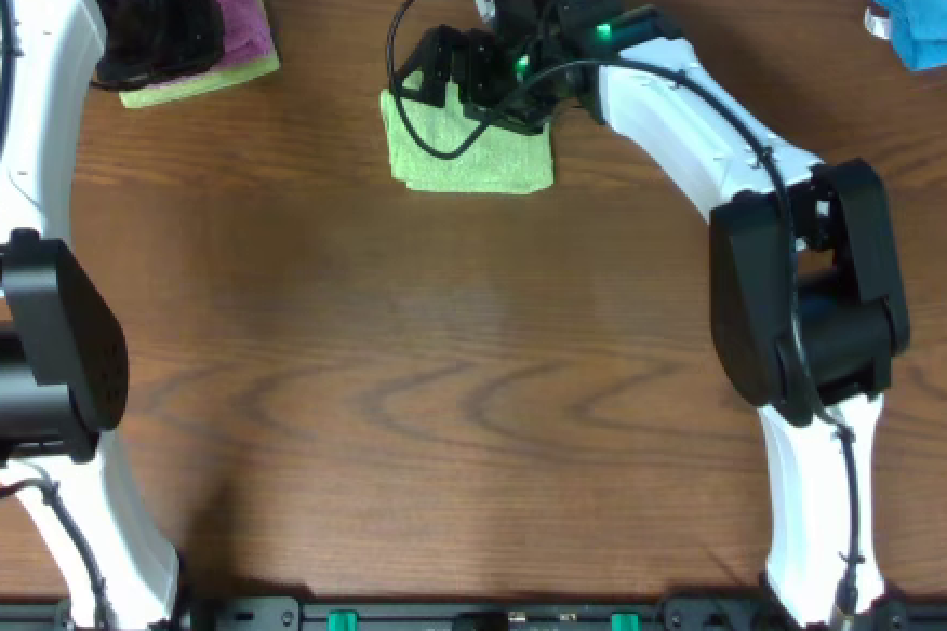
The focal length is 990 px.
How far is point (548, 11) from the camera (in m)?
0.765
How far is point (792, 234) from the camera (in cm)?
56.5
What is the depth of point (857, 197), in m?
0.529
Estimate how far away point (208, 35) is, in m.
0.743
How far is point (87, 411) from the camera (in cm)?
50.5
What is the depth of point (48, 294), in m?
0.463
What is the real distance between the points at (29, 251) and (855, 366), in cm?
44.0
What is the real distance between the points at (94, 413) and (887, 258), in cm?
43.0
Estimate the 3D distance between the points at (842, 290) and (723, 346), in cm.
7.6
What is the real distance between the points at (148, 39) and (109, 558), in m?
0.355
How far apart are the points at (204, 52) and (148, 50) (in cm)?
4.2
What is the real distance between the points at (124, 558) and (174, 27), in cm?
37.5
